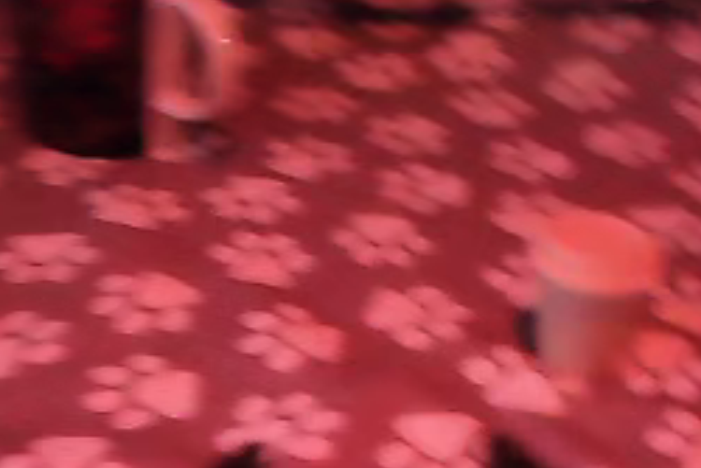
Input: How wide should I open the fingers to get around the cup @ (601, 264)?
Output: 30 millimetres
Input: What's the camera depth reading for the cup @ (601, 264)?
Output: 347 millimetres
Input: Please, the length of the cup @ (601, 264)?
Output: 46 millimetres
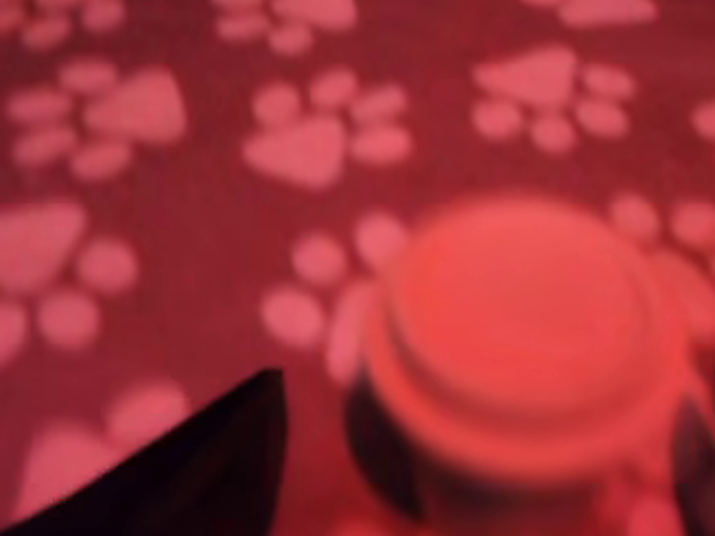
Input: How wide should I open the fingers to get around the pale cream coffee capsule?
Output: 34 millimetres
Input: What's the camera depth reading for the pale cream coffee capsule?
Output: 104 millimetres
